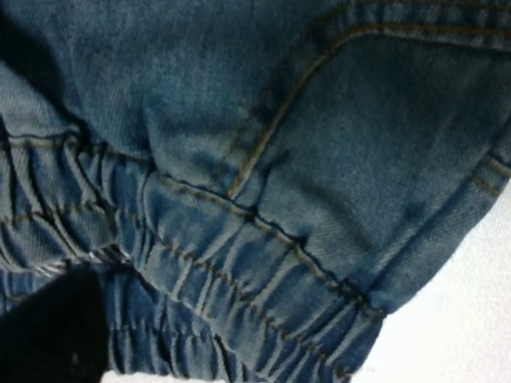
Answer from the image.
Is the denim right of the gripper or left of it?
left
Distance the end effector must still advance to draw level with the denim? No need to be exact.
8cm
